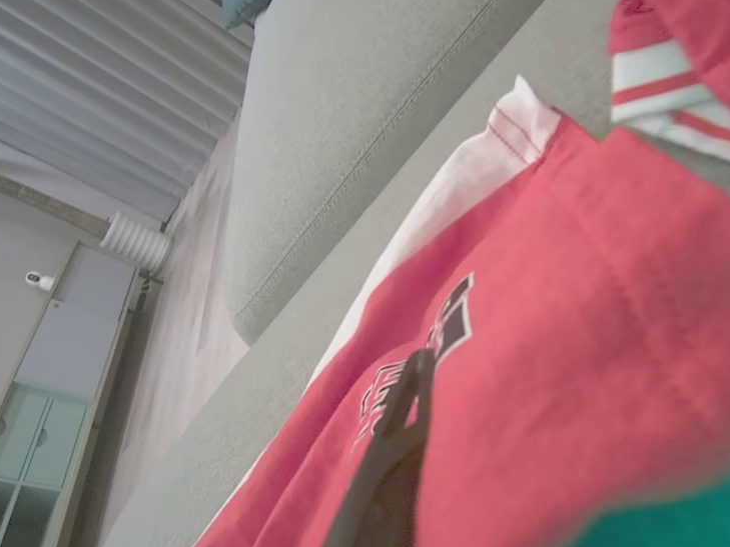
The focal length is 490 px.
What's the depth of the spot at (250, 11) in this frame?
61.0 in.
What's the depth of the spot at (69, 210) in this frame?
134.6 in.
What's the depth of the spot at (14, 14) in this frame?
131.9 in.
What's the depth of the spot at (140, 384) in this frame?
100.4 in.
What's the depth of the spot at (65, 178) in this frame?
152.8 in.
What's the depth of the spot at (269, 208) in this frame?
22.5 in.
